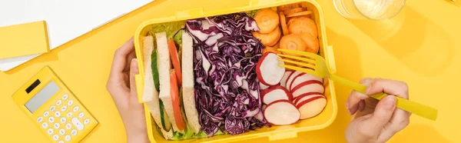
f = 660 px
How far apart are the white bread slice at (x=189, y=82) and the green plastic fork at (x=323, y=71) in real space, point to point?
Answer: Around 5.5 inches.
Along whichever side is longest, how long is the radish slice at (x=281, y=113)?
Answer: 1.5 inches.
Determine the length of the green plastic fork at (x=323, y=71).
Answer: It's 6.6 inches long.
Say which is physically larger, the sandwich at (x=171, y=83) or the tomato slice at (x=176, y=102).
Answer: The sandwich is physically larger.
